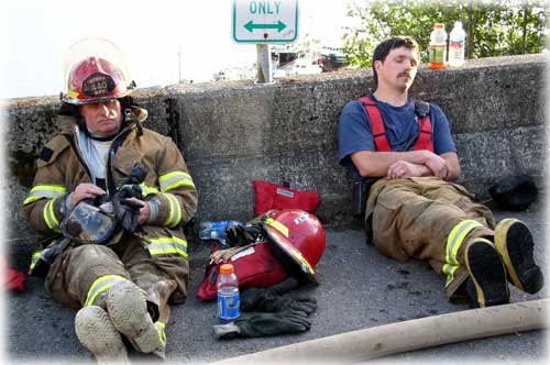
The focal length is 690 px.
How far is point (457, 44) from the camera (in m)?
5.816
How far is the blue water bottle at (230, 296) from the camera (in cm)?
393.6
